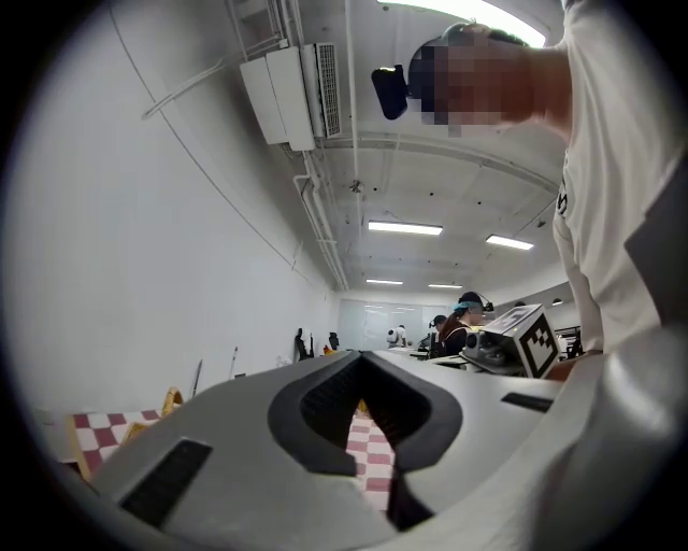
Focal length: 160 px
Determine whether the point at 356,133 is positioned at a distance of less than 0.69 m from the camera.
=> no
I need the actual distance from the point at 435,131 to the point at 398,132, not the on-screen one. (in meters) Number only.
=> 0.41
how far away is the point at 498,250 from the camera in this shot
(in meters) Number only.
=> 3.34
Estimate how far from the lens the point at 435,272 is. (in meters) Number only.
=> 4.86
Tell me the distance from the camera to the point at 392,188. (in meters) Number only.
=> 2.40
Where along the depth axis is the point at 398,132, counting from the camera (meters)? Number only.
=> 1.39
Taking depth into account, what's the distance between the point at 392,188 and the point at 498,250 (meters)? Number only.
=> 3.33
